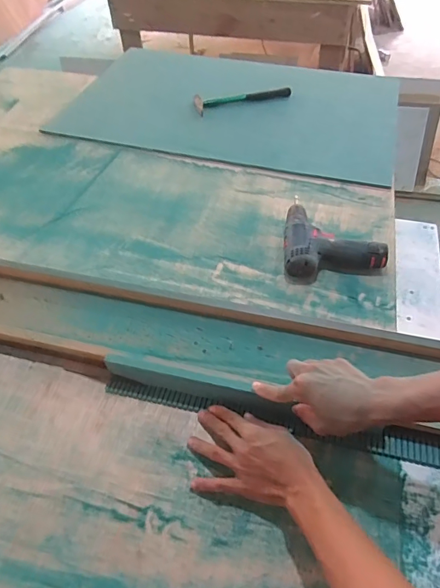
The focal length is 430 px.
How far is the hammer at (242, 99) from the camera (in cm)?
121.0
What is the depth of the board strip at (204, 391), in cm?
61.5
